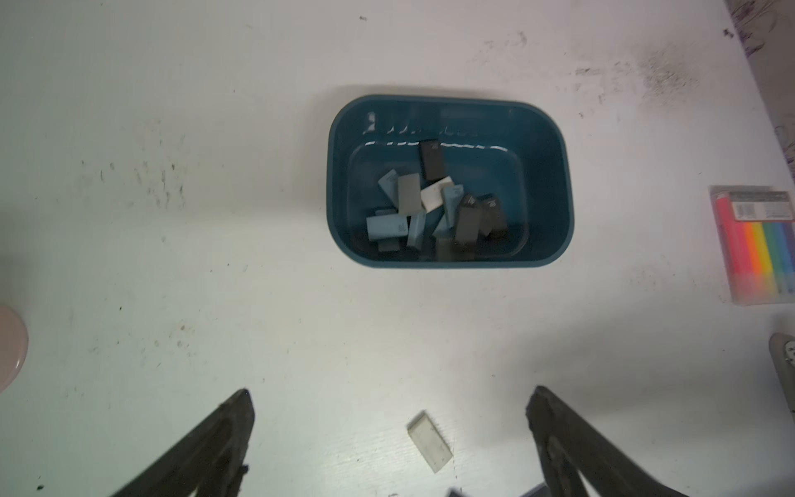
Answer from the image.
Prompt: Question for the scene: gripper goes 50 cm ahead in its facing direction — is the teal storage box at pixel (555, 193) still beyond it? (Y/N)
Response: N

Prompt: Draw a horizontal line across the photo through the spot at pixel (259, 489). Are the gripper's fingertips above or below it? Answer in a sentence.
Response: In the photo, the gripper's fingertips are above the spot at pixel (259, 489).

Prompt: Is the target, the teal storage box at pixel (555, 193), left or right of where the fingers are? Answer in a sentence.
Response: The side of the gripper that the teal storage box at pixel (555, 193) is on is the right.

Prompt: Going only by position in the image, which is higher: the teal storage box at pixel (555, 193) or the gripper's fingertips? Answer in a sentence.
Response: In the image, the teal storage box at pixel (555, 193) appears higher than the gripper's fingertips.

